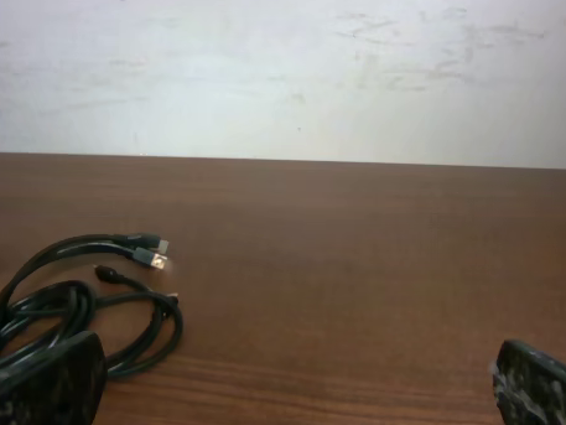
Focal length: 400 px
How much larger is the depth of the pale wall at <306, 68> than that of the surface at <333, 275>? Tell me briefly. 7 inches, approximately.
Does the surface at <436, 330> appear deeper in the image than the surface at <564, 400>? yep
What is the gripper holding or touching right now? Nothing that can be seen
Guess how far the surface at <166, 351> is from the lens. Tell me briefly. 12 inches or so.
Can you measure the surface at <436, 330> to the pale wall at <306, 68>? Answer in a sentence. I'd say 16 inches.
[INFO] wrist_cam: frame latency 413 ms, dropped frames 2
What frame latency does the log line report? The log line reports a frame latency of 413 ms.
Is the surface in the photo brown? Yes, it's brown
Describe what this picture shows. Dark coiled cables with metal-tipped plugs lie at the left of a brown wooden surface in front of a pale, scuffed wall, with dark gripper fingers at the lower corners.
